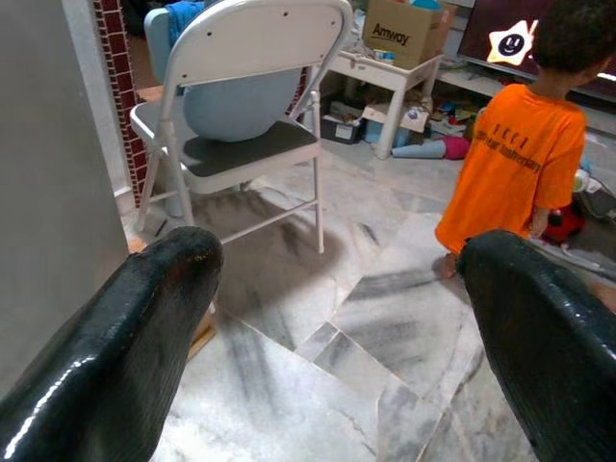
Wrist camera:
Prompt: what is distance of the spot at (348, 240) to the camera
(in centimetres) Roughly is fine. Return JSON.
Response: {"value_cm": 133}

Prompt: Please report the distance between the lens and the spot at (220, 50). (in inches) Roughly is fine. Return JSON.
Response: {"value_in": 27}

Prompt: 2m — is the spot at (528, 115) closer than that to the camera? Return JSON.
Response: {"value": true}

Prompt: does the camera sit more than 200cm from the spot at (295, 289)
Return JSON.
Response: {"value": false}

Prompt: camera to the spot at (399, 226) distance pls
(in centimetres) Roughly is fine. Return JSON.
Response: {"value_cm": 142}

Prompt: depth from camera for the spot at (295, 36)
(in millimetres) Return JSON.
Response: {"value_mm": 774}

